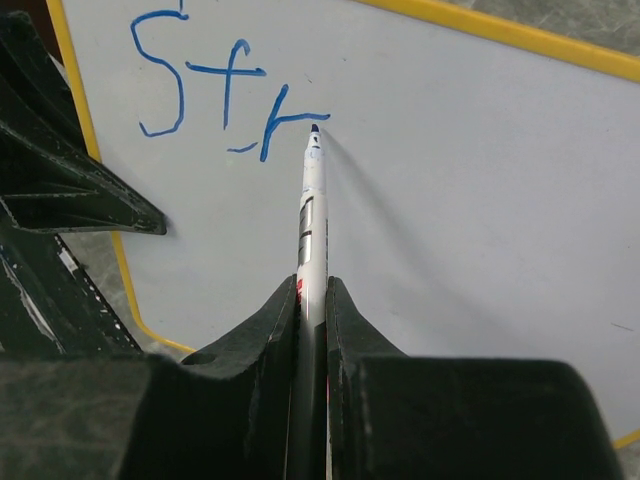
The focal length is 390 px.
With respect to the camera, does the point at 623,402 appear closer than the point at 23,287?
Yes

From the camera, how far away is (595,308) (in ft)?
0.595

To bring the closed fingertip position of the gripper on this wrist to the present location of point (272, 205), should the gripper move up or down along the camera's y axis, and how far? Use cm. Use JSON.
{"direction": "up", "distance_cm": 3.5}

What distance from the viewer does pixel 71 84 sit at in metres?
0.181

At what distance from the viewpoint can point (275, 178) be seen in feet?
0.602

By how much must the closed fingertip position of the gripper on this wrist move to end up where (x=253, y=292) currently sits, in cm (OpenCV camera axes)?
(-4.1, 1.5, 9.4)

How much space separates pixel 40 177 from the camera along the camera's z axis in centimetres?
20.7

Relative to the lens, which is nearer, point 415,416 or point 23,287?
point 415,416

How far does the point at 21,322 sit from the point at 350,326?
0.460 m

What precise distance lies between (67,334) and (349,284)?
13.57 inches

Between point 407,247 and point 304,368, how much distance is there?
0.098 m

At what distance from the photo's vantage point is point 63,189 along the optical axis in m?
0.210

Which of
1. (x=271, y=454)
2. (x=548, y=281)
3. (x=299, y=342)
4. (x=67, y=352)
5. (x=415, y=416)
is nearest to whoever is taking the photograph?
(x=415, y=416)

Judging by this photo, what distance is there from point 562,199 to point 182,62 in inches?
6.37

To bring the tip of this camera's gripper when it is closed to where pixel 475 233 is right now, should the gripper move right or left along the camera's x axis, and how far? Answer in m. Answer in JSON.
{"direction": "right", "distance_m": 0.070}

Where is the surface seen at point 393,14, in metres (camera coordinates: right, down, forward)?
(0.022, -0.073, 0.128)

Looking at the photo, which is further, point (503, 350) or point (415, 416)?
point (503, 350)

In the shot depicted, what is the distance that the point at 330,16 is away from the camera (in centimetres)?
13.4

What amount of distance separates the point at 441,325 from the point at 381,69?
0.139 m

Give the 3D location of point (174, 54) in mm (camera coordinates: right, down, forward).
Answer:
(-62, -75, 158)

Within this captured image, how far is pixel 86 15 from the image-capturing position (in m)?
0.159

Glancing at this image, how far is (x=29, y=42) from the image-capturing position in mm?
192

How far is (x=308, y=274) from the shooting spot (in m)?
0.123

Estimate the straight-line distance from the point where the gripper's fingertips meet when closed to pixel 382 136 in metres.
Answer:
0.065

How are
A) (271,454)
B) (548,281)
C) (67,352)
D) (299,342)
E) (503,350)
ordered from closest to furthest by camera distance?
(271,454), (299,342), (548,281), (503,350), (67,352)

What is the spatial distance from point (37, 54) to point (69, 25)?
4.8 centimetres

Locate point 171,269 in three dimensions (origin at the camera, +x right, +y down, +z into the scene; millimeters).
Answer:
(-101, 20, 252)
